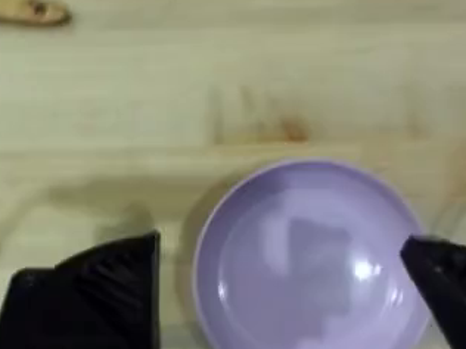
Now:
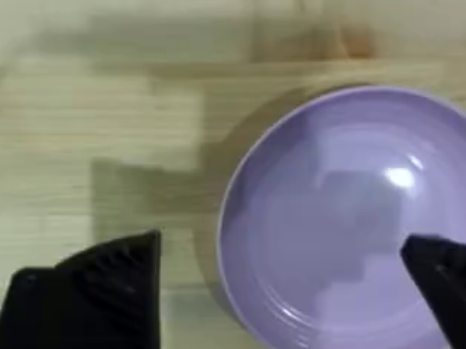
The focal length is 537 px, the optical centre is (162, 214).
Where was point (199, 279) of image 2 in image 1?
[180, 320]
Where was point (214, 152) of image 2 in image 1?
[187, 216]
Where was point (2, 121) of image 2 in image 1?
[20, 191]
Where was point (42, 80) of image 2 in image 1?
[53, 159]
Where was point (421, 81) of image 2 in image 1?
[345, 157]
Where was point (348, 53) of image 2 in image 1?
[287, 137]
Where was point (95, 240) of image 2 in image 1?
hidden
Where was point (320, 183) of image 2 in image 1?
[274, 237]
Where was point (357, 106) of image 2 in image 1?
[297, 175]
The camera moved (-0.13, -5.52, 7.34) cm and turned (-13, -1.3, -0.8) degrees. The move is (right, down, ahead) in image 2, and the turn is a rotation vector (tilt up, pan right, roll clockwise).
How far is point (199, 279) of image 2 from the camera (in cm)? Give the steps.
Match in image 1: (180, 320)
Lens distortion: small
Corrected for the turn = (180, 320) rotated by (13, 1.3, 0.8) degrees = (191, 197)
Parallax in y = 197 - 279 = -82 px
Pixels from centre = 197 - 214 = -17 px
Depth = (focal length * move down - pixels from centre * move ahead) / parallax = (537 * (-5.52) - (-17) * 7.34) / (-82) = (-2964.24 - (-124.78)) / (-82) = -2839.46 / (-82) = 34.6 cm
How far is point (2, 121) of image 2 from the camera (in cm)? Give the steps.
Match in image 1: (20, 191)
Lens distortion: small
Corrected for the turn = (20, 191) rotated by (13, 1.3, 0.8) degrees = (29, 64)
Parallax in y = 64 - 121 = -57 px
Pixels from centre = 64 - 214 = -150 px
Depth = (focal length * move down - pixels from centre * move ahead) / parallax = (537 * (-5.52) - (-150) * 7.34) / (-57) = (-2964.24 - (-1101)) / (-57) = -1863.24 / (-57) = 32.7 cm
